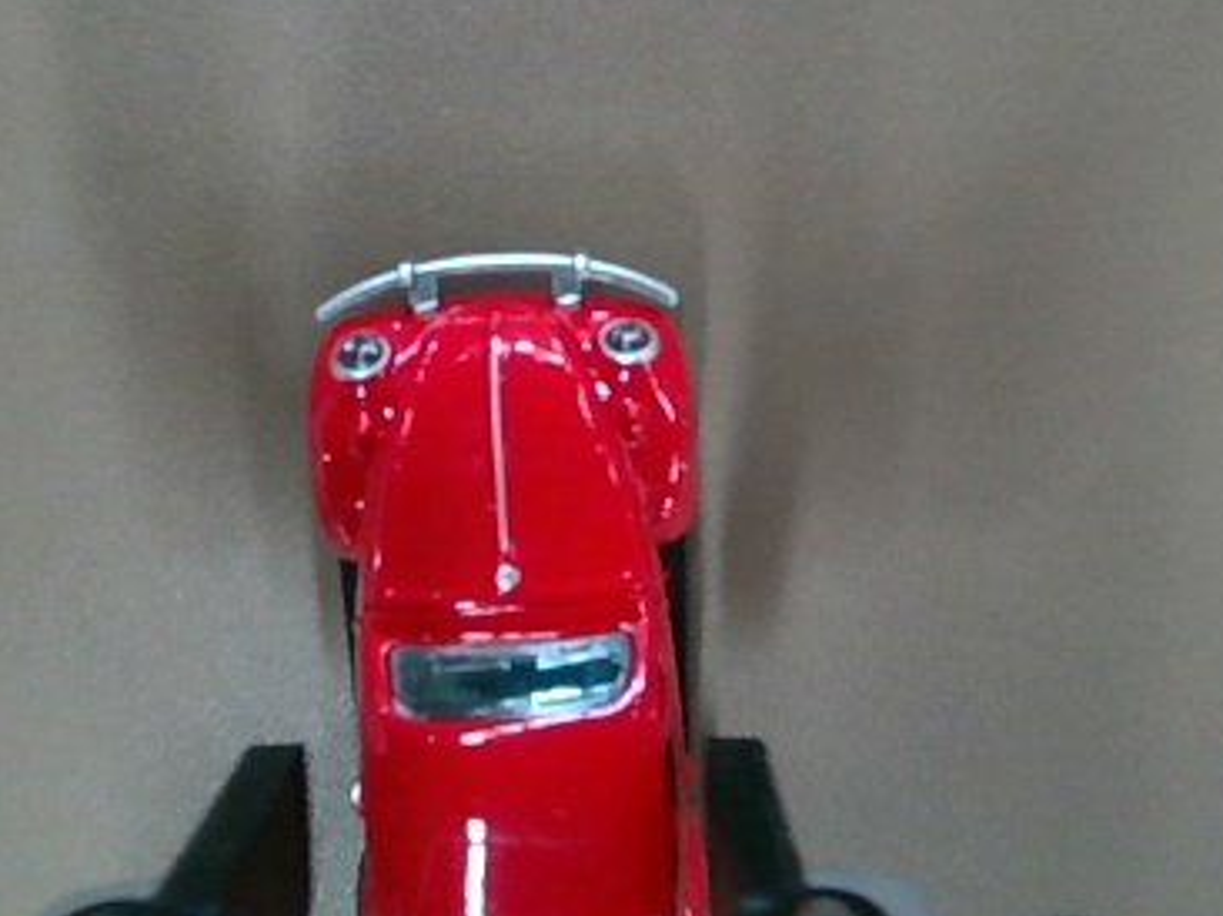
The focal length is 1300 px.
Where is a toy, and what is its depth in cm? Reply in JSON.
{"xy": [499, 436], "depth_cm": 14.1}
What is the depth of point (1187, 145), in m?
0.165
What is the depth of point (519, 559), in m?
0.141
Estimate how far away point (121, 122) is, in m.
0.158
